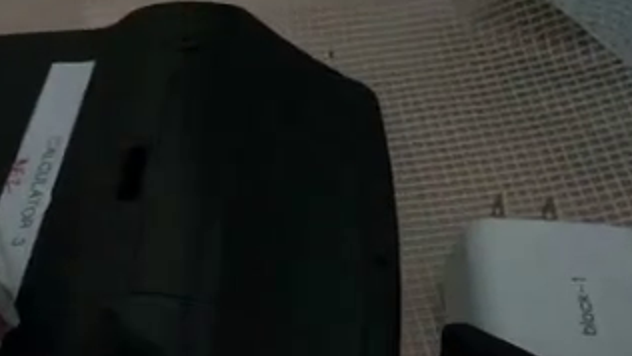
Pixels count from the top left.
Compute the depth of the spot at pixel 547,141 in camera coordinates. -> 20.7 cm.
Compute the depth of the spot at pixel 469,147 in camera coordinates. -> 20.1 cm.
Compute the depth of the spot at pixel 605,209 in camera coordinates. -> 19.3 cm.
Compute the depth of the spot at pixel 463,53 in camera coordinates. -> 22.6 cm.
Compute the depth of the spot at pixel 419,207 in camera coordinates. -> 18.6 cm.
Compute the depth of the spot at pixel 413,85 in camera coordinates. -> 21.4 cm.
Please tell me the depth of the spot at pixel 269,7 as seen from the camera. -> 22.8 cm.
